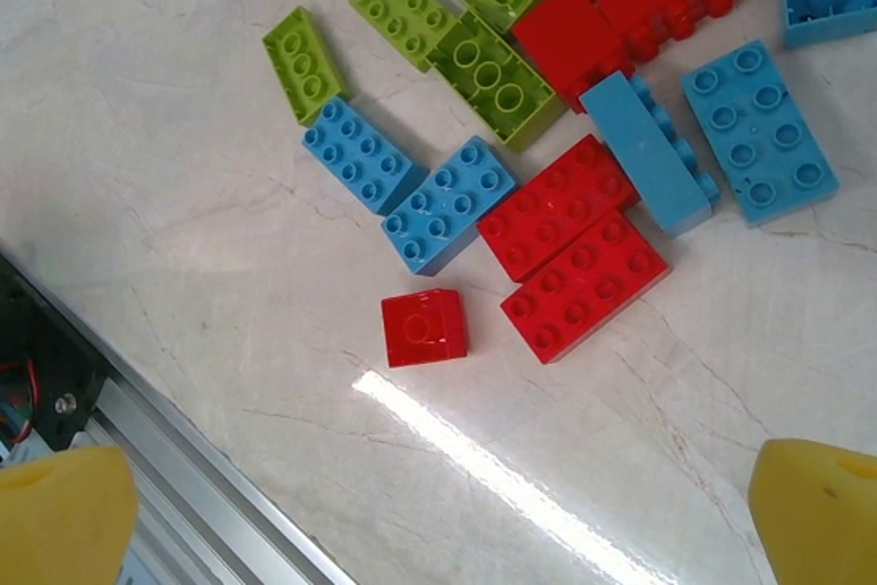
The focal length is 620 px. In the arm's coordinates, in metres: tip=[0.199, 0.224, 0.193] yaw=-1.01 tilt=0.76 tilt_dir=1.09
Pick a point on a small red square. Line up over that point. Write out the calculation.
Small red square: pixel (425, 321)
Going straight down, the gripper lands at: (630, 394)
Error right in the picture ~ -0.084 m
Error up in the picture ~ 0.032 m
Picture right, in the arm's axes = (cos(yaw), sin(yaw)) = (cos(-1.01), sin(-1.01)) = (0.532, -0.847)
Picture up, in the arm's axes = (-sin(yaw), cos(yaw)) = (0.847, 0.532)
Move = error right * picture right + error up * picture up = -0.084 * (0.532, -0.847) + 0.032 * (0.847, 0.532) = (-0.018, 0.088) m
Target = tip + move = (0.199, 0.224) + (-0.018, 0.088) = (0.181, 0.312) m
Distance to move = sqrt((-0.018)**2 + 0.088**2) = 0.090 m
Lined up before moving (within 0.02 m)? 0.090 >= 0.02, so no
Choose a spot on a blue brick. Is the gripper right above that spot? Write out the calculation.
Blue brick: pixel (773, 160)
Going straight down, the gripper lands at: (630, 394)
Error right in the picture ~ 0.060 m
Error up in the picture ~ 0.085 m
Picture right, in the arm's axes = (cos(yaw), sin(yaw)) = (cos(-1.01), sin(-1.01)) = (0.532, -0.847)
Picture up, in the arm's axes = (-sin(yaw), cos(yaw)) = (0.847, 0.532)
Move = error right * picture right + error up * picture up = 0.060 * (0.532, -0.847) + 0.085 * (0.847, 0.532) = (0.104, -0.006) m
Target = tip + move = (0.199, 0.224) + (0.104, -0.006) = (0.303, 0.218) m
Distance to move = sqrt(0.104**2 + (-0.006)**2) = 0.104 m
Lined up (within 0.02 m)? 0.104 >= 0.02, so no
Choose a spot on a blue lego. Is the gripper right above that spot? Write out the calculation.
Blue lego: pixel (380, 174)
Going straight down, the gripper lands at: (630, 394)
Error right in the picture ~ -0.109 m
Error up in the picture ~ 0.104 m
Picture right, in the arm's axes = (cos(yaw), sin(yaw)) = (cos(-1.01), sin(-1.01)) = (0.532, -0.847)
Picture up, in the arm's axes = (-sin(yaw), cos(yaw)) = (0.847, 0.532)
Move = error right * picture right + error up * picture up = -0.109 * (0.532, -0.847) + 0.104 * (0.847, 0.532) = (0.030, 0.148) m
Target = tip + move = (0.199, 0.224) + (0.030, 0.148) = (0.229, 0.372) m
Distance to move = sqrt(0.030**2 + 0.148**2) = 0.151 m
Lined up (within 0.02 m)? 0.151 >= 0.02, so no
